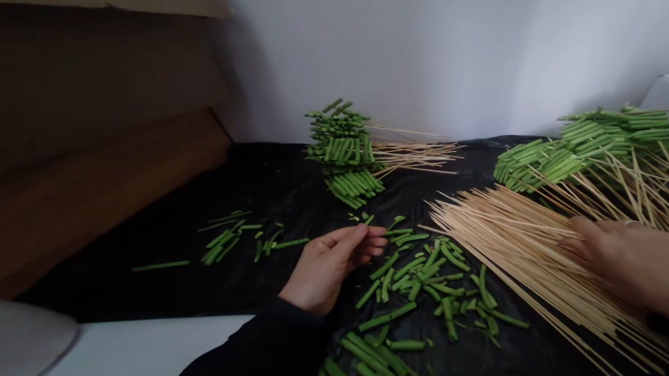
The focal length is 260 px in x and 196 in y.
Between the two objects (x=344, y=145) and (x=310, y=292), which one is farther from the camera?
(x=344, y=145)

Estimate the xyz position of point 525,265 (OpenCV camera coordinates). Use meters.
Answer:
(0.228, 0.131, 0.285)

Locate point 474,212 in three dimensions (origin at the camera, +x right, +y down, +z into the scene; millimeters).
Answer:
(213, 56, 377)

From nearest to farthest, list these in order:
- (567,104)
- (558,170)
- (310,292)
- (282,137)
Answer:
(310,292) → (558,170) → (567,104) → (282,137)

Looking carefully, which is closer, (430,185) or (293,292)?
(293,292)

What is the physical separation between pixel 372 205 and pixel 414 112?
29.8cm

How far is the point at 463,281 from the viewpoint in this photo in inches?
11.80

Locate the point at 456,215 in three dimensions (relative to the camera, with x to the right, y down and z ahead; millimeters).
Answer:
(185, 61, 385)

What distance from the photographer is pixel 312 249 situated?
0.31 metres

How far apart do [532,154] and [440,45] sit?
12.73 inches

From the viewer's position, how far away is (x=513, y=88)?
44.2 centimetres

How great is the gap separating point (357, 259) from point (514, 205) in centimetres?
26.4

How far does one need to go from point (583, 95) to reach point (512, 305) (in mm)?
553

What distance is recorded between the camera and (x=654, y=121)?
0.25 metres

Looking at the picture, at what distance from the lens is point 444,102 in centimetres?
51.3

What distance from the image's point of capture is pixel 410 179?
0.50 metres

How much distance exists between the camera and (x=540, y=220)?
1.059 feet

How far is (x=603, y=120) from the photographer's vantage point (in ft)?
0.94

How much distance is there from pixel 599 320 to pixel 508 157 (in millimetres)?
299

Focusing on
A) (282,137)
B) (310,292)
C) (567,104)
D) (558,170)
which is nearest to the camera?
(310,292)

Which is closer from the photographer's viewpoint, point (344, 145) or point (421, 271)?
point (421, 271)

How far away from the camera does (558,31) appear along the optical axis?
1.105 ft

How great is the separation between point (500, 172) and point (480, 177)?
4.3 centimetres
